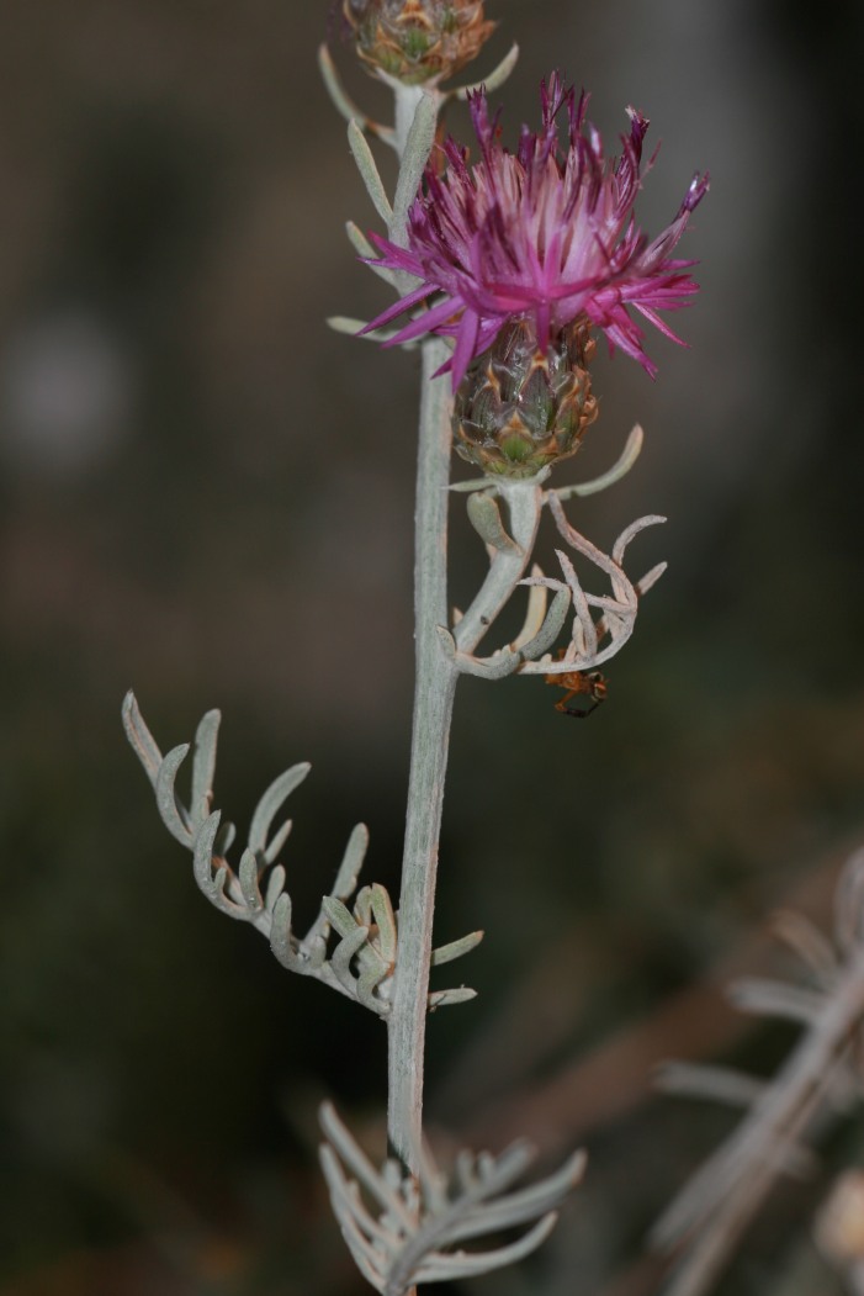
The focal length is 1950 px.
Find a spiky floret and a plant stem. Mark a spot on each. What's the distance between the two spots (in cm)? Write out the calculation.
Spiky floret: at (537, 236), depth ≈ 14.5 cm
Plant stem: at (420, 766), depth ≈ 14.3 cm
Offset in the image plane ≈ 4.0 cm
Depth offset = 14.5 - 14.3 = 0.2 cm
Straight-line distance = √(offset in the image plane² + depth offset²) = √(4.0² + 0.2²) = 4.0 cm
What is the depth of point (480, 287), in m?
0.143
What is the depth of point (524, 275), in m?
0.145
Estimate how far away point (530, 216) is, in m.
0.146
